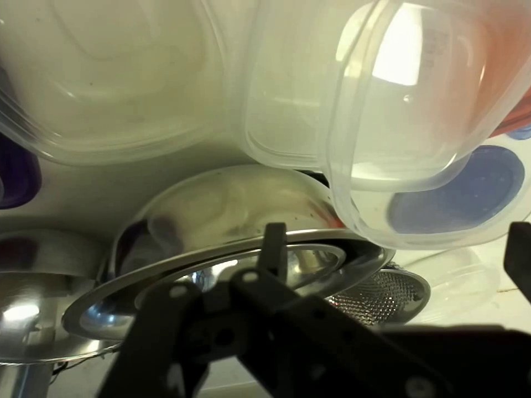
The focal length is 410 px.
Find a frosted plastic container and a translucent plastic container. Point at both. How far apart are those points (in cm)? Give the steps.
Frosted plastic container: pixel (94, 73), depth ≈ 31.3 cm
Translucent plastic container: pixel (396, 75), depth ≈ 30.1 cm
Gap in the image plane ≈ 23.1 cm
Depth gap = 31.3 − 30.1 = 1.2 cm
Total distance = √(gap in the image plane² + depth gap²) = √(23.1² + 1.2²) = 23.1 cm
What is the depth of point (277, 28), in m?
0.319
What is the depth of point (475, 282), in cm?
73.1
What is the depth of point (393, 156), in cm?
32.1
